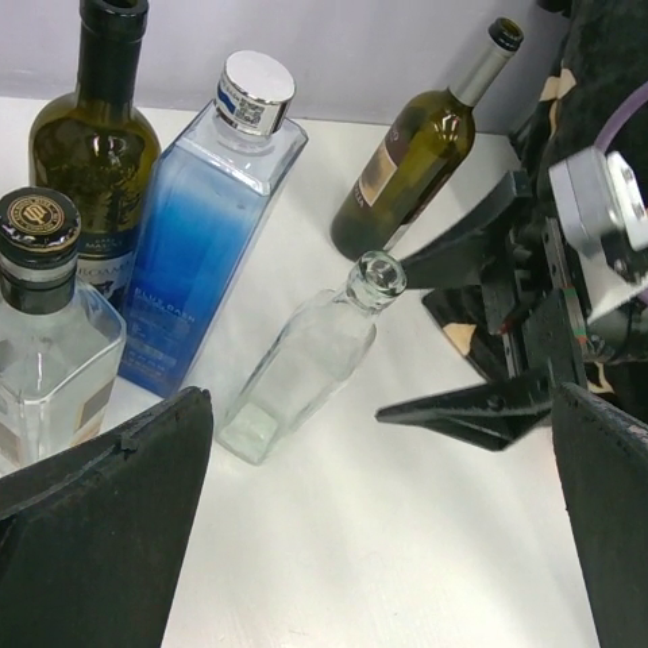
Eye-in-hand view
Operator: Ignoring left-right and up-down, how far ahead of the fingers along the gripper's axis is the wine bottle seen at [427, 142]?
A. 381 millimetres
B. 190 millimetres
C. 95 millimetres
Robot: A
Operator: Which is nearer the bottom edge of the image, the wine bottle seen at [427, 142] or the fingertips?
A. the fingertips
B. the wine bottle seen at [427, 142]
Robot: A
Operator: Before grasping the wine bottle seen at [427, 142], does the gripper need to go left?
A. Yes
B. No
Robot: B
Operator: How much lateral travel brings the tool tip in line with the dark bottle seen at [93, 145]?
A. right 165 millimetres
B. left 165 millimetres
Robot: B
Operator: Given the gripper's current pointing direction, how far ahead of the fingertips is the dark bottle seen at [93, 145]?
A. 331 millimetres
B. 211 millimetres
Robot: B
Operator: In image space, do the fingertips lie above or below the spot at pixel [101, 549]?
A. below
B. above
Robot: B
